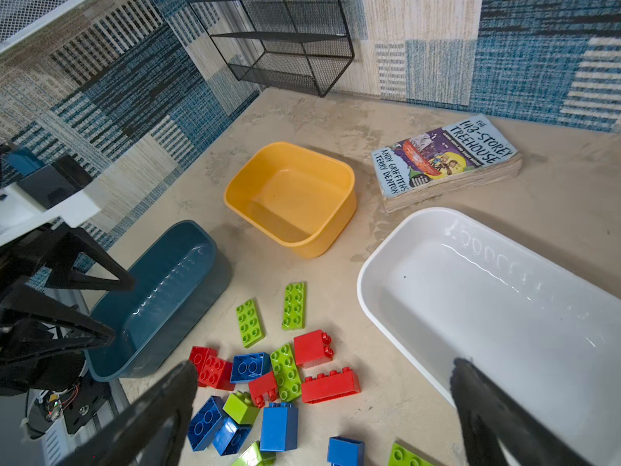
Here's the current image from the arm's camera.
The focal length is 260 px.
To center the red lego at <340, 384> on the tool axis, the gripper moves 2 cm to the right and 20 cm down.
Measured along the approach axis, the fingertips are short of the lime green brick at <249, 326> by 24 cm.
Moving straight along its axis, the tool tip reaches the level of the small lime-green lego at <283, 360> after 19 cm.
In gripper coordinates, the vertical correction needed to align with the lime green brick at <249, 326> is 22 cm down.
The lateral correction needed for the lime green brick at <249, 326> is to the left.
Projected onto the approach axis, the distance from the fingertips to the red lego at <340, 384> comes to 14 cm.
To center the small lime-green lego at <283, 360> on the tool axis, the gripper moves 6 cm to the left and 22 cm down.
